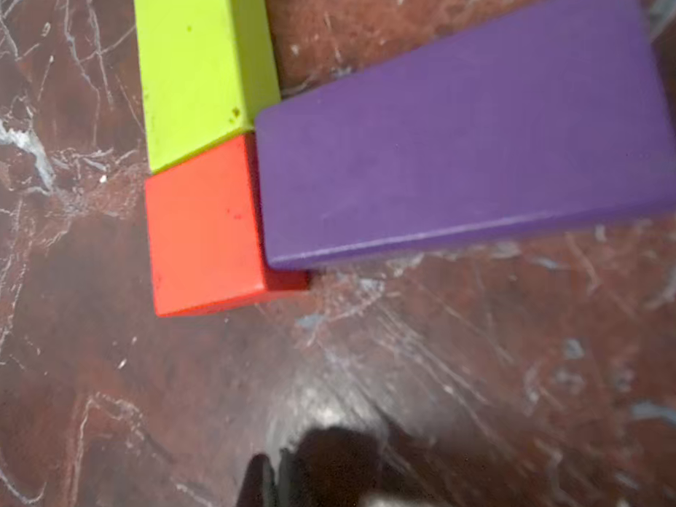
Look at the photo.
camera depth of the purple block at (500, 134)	6.8 cm
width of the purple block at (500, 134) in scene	2.8 cm
